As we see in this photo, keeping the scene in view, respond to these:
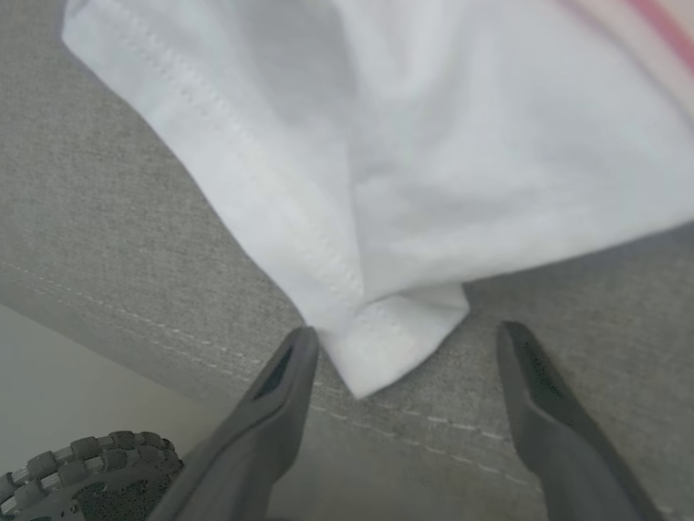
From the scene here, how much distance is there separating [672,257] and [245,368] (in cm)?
10.4

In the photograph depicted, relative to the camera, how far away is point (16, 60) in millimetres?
187

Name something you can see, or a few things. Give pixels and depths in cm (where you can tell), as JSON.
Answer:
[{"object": "white sleeve", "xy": [402, 144]}, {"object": "roller-studded wheel", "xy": [56, 499], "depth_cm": 35.7}]

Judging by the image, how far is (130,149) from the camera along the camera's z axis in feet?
0.489

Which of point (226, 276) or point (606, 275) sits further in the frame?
point (226, 276)

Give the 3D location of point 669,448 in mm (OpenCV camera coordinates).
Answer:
(58, 34, 71)

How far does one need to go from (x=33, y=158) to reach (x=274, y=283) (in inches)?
4.81

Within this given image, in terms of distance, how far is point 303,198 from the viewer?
0.105 m

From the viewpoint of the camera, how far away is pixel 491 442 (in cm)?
9.0

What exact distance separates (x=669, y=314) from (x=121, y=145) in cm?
15.6

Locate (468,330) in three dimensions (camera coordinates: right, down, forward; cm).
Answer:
(2.5, 1.5, 9.2)

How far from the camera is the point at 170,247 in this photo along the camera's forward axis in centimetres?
13.8

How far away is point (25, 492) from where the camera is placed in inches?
13.80

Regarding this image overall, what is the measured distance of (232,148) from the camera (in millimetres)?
113

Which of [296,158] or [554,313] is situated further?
[296,158]

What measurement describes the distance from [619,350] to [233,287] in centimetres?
9.4

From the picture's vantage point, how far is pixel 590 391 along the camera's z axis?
0.079m
